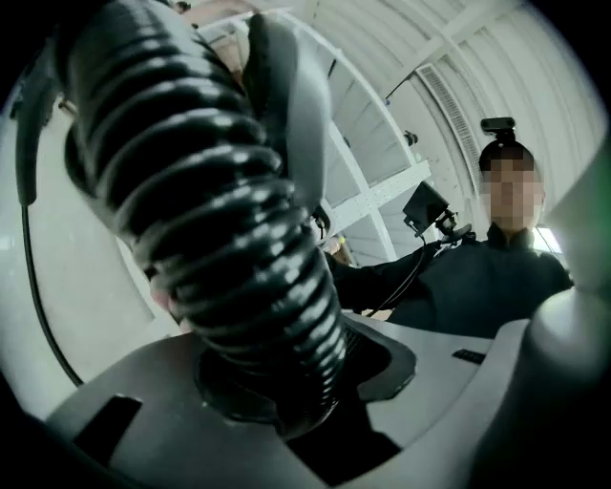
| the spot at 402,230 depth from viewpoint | 112.1 cm |
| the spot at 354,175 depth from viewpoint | 64.4 cm |
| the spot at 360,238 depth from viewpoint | 101.8 cm |
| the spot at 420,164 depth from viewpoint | 70.7 cm |
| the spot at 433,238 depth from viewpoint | 82.9 cm |
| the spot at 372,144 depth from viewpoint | 91.7 cm |
